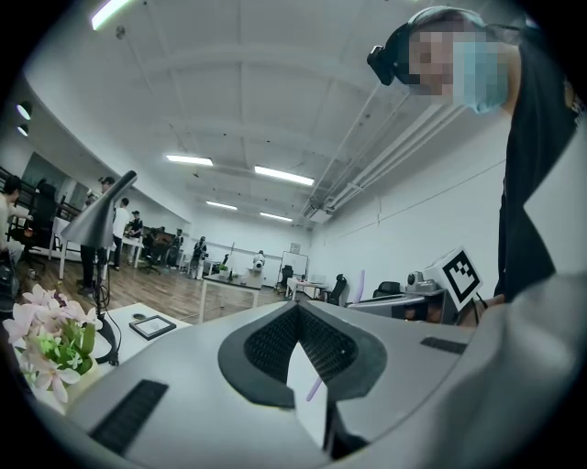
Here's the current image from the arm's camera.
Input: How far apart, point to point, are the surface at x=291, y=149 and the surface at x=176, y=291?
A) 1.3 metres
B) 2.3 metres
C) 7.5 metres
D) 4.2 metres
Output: D)
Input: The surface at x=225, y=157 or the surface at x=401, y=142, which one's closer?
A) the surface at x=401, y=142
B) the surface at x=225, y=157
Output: A)
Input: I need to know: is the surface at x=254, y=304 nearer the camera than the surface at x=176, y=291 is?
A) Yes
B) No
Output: A)
